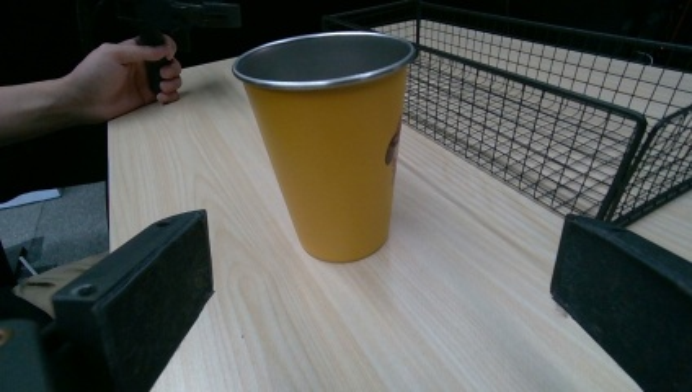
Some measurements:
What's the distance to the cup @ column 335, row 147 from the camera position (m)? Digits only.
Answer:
0.157
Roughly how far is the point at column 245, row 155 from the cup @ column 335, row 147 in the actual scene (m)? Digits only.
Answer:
0.193
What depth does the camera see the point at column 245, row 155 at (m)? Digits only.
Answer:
0.328
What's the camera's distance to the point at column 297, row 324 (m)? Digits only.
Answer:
0.180
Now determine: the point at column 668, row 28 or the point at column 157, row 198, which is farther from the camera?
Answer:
point at column 668, row 28
